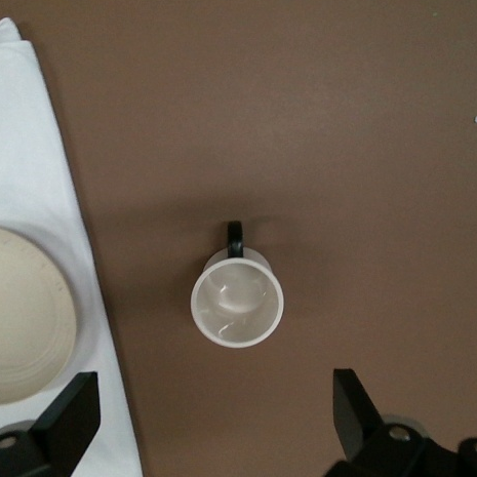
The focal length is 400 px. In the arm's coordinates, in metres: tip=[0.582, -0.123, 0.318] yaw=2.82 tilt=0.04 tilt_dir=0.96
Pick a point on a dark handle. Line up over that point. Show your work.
Dark handle: at (234, 246)
Going straight down, the gripper lands at: (233, 249)
Offset right in the image ≈ 0.001 m
Offset up in the image ≈ 0.003 m
Image right, in the arm's axes = (cos(yaw), sin(yaw)) = (cos(2.82), sin(2.82)) = (-0.949, 0.316)
Image up, in the arm's axes = (-sin(yaw), cos(yaw)) = (-0.316, -0.949)
Move = offset right × image right + offset up × image up = 0.001 × (-0.949, 0.316) + 0.003 × (-0.316, -0.949) = (-0.002, -0.003) m
Target = tip + move = (0.582, -0.123) + (-0.002, -0.003) = (0.580, -0.126) m
Distance to move = √((-0.002)² + (-0.003)²) = 0.004 m
Lined up before moving (within 0.02 m)? 0.004 < 0.02, so yes
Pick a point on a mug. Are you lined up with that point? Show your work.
Mug: at (236, 302)
Going straight down, the gripper lands at: (233, 249)
Offset right in the image ≈ 0.002 m
Offset up in the image ≈ -0.078 m
Image right, in the arm's axes = (cos(yaw), sin(yaw)) = (cos(2.82), sin(2.82)) = (-0.949, 0.316)
Image up, in the arm's axes = (-sin(yaw), cos(yaw)) = (-0.316, -0.949)
Move = offset right × image right + offset up × image up = 0.002 × (-0.949, 0.316) + (-0.078) × (-0.316, -0.949) = (0.023, 0.075) m
Target = tip + move = (0.582, -0.123) + (0.023, 0.075) = (0.605, -0.048) m
Distance to move = √(0.023² + 0.075²) = 0.078 m
Lined up (within 0.02 m)? 0.078 ≥ 0.02, so no
